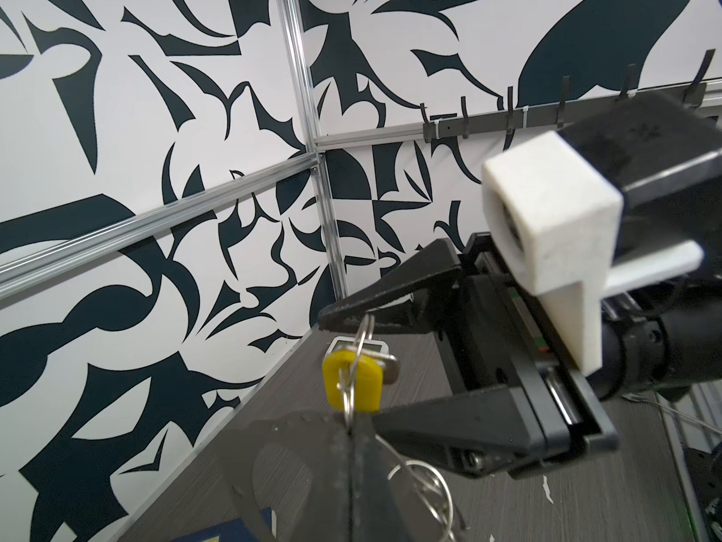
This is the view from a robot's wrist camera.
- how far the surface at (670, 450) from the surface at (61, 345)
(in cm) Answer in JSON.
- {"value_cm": 90.5}
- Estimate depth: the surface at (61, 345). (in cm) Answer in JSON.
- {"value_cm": 41.3}
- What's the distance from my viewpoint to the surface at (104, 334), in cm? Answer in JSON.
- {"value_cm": 45.7}
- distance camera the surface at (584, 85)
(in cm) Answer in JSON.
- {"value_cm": 50.8}
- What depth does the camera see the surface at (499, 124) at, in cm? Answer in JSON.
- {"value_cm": 57.3}
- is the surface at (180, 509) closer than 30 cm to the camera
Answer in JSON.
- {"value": false}
